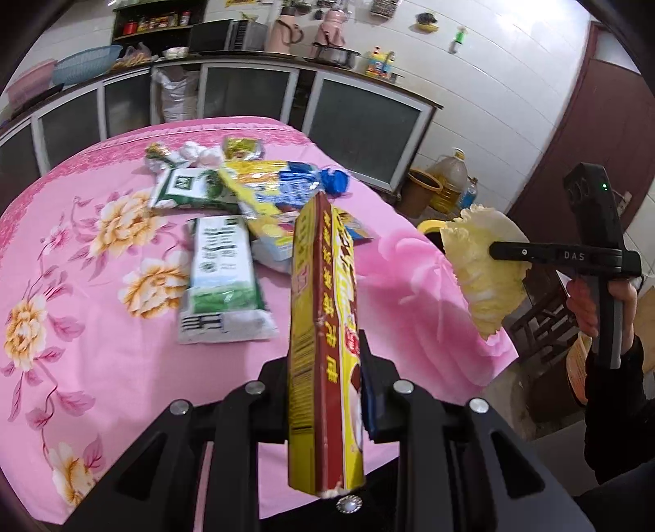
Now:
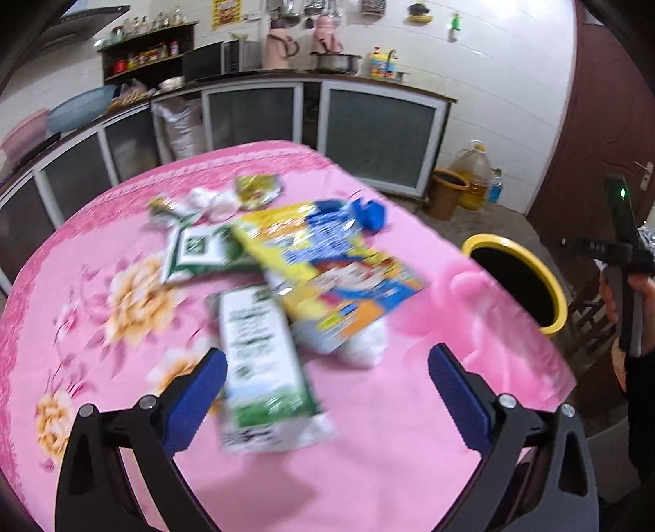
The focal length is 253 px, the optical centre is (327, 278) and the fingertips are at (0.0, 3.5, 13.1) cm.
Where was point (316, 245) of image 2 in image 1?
[284, 194]
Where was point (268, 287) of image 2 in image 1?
[238, 216]
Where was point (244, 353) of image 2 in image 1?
[211, 255]
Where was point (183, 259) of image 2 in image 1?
[171, 191]
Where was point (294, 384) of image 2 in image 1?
[248, 281]
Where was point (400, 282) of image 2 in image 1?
[348, 227]
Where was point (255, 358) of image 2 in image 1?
[219, 259]
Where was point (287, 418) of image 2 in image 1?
[237, 308]
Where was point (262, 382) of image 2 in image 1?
[221, 276]
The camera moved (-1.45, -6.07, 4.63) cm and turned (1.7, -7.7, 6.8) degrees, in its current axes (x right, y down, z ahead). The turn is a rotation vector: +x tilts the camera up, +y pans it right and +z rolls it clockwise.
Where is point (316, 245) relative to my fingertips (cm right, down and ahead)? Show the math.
Match in image 1: (284, 194)
Lens distortion: too large to triangulate
Depth ≈ 29.1 cm
Right of the camera = (x - centre x) × depth / focal length = (316 - 327) × 29.1 / 253 = -1.3 cm
Down from the camera = (y - centre y) × depth / focal length = (245 - 278) × 29.1 / 253 = -3.8 cm
Offset = (right, down, depth) - fingertips = (-1.3, -3.8, 29.1) - (0.0, 3.5, 13.1) = (-1.3, -7.3, 16.0) cm
Is that point where the fingertips would close? no
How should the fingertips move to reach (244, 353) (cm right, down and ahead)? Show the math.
Match in image 1: (211, 255)
Lens distortion: too large to triangulate
Depth ≈ 18.0 cm
Right of the camera ≈ -6.4 cm
Down from the camera ≈ 5.7 cm
Offset = (right, down, depth) - fingertips = (-6.4, 5.7, 18.0) - (0.0, 3.5, 13.1) = (-6.4, 2.2, 4.9) cm
Is that point where the fingertips would close? no
